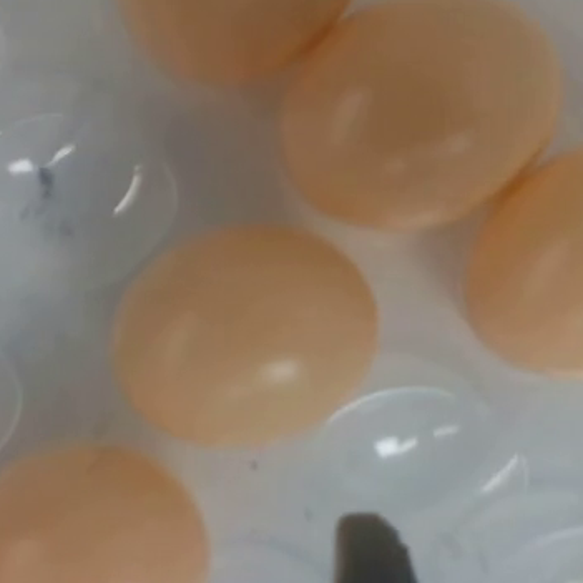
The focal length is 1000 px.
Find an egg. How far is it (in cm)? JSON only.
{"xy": [426, 102], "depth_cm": 18.6}
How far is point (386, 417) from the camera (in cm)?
22.2
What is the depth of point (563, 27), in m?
0.219
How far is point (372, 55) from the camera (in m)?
0.190
